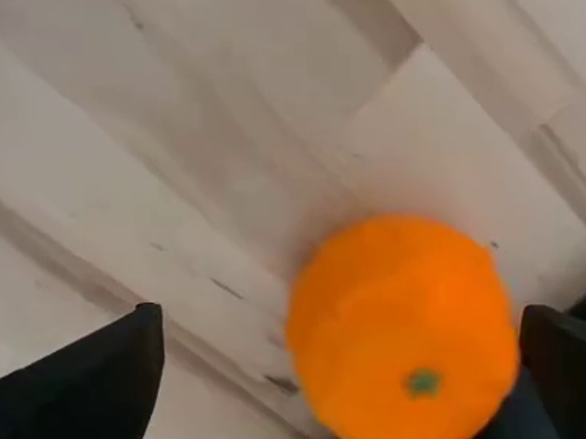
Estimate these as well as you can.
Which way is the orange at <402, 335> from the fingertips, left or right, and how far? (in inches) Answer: Right 0.7 in.
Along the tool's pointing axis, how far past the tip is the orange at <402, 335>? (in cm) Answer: Approximately 2.5 cm.
